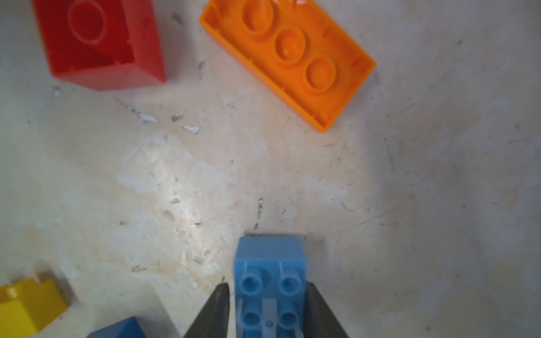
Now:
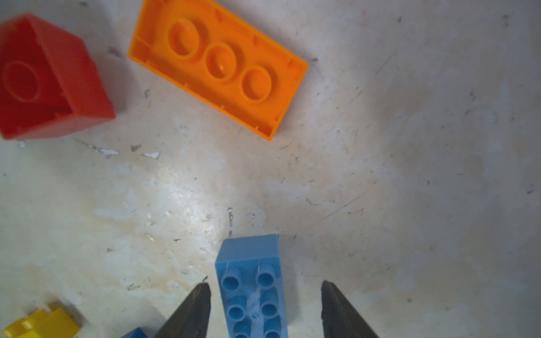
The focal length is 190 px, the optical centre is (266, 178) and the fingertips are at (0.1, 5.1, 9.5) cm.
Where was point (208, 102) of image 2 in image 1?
[269, 81]
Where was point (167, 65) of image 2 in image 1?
[233, 39]
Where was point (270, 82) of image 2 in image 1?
[334, 74]
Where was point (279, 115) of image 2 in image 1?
[337, 108]
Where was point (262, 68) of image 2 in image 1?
[330, 59]
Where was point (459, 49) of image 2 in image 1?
[511, 80]
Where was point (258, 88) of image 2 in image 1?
[317, 79]
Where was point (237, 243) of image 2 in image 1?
[263, 240]
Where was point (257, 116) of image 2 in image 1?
[313, 106]
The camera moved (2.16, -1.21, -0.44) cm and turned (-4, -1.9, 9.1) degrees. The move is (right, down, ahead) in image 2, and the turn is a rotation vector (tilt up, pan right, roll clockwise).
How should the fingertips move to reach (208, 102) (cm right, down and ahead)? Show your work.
Match in image 1: (269, 81)
Lens distortion: small
With the camera's turn undone = (269, 81) rotated by (4, 1.9, -9.1) degrees = (258, 64)
Disparity in x = 258 − 208 = 50 px
Pixels from centre = 258 − 266 = -8 px
Depth = (focal length × move right − pixels from centre × move ahead) ÷ disparity = (190 × 2.16 − (-8) × (-0.44)) ÷ 50 = (410.4 − 3.52) ÷ 50 = 406.88 ÷ 50 = 8.1 cm
Right of the camera = (x − centre x) × depth ÷ focal length = (208 − 266) × 8.1 ÷ 190 = -2.5 cm
Down from the camera = (y − centre y) × depth ÷ focal length = (102 − 178) × 8.1 ÷ 190 = -3.2 cm
Offset = (right, down, depth) − fingertips = (-2.5, -3.2, 8.1) − (0.1, 5.1, 9.5) = (-2.6, -8.3, -1.4) cm
Would closing now pinch that exact spot? no
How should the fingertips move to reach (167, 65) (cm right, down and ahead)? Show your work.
Match in image 1: (233, 39)
Lens distortion: small
With the camera's turn undone = (233, 39) rotated by (4, 1.9, -9.1) degrees = (214, 26)
Disparity in x = 214 − 167 = 47 px
Pixels from centre = 214 − 266 = -52 px
Depth = (focal length × move right − pixels from centre × move ahead) ÷ disparity = (190 × 2.16 − (-52) × (-0.44)) ÷ 47 = (410.4 − 22.88) ÷ 47 = 387.52 ÷ 47 = 8.2 cm
Right of the camera ≈ -4.3 cm
Down from the camera ≈ -4.6 cm
Offset = (right, down, depth) − fingertips = (-4.3, -4.6, 8.2) − (0.1, 5.1, 9.5) = (-4.4, -9.7, -1.3) cm
Would closing now pinch that exact spot? no
